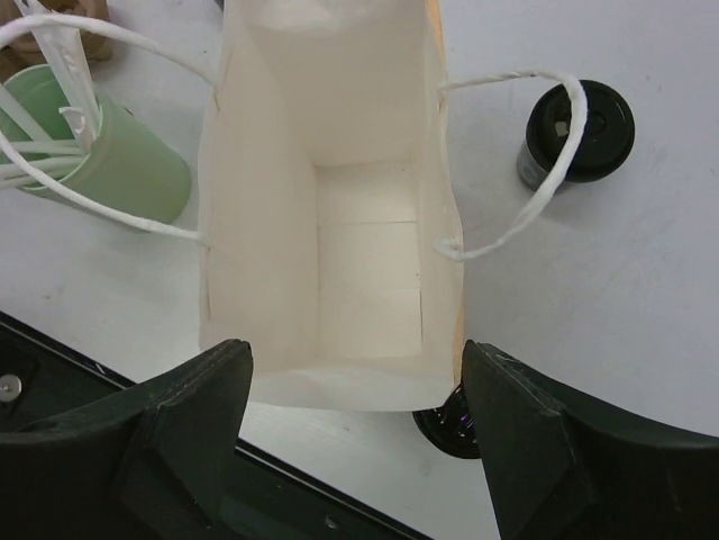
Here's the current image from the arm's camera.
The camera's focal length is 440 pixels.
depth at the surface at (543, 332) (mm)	444
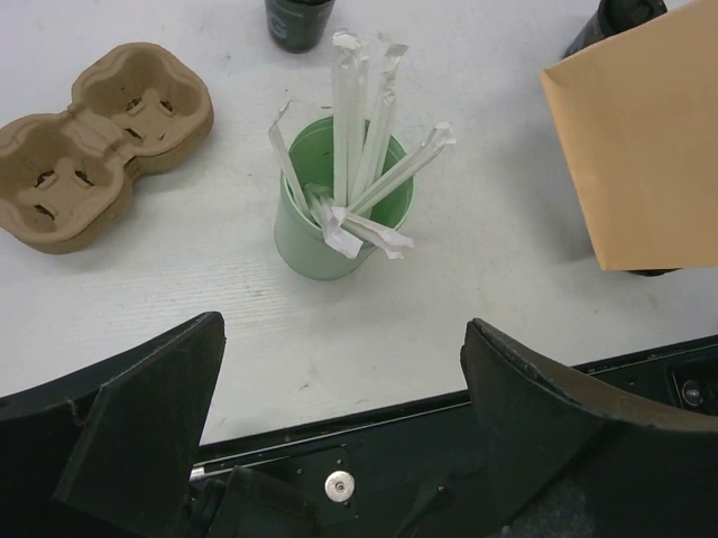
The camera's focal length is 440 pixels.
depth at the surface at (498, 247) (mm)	524
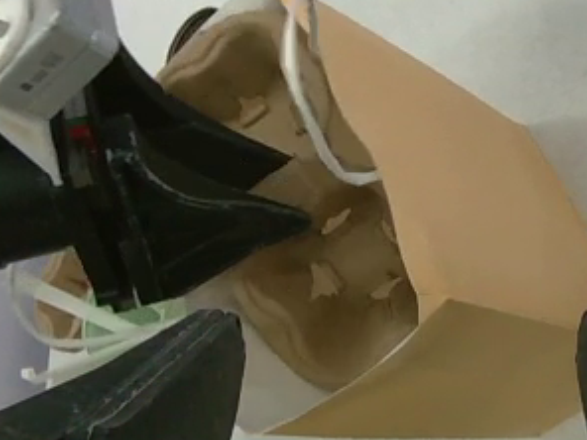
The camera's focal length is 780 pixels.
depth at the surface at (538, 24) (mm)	596
